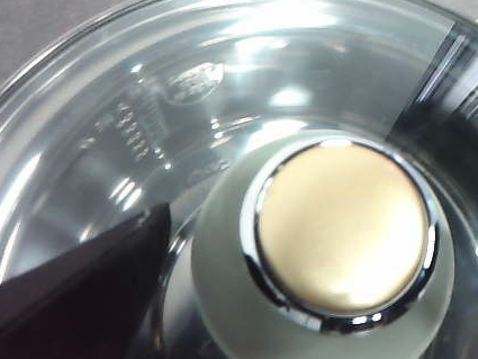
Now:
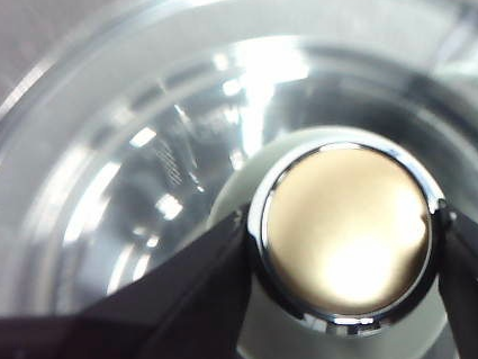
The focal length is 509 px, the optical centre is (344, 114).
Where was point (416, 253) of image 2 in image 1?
moved
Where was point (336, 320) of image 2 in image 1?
moved
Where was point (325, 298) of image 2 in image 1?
moved
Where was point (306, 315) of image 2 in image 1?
moved
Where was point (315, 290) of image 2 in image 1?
moved
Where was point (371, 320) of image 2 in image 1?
moved
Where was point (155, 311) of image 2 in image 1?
on the gripper
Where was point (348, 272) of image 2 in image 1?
moved
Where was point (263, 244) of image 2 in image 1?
moved
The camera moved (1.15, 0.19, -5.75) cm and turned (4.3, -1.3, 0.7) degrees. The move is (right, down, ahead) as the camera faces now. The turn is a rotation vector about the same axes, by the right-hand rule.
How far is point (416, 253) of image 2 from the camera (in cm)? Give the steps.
In image 1: it moved, so can't triangulate
Depth ≈ 11.2 cm
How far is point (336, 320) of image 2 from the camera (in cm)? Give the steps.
In image 1: it moved, so can't triangulate
Depth ≈ 10.5 cm
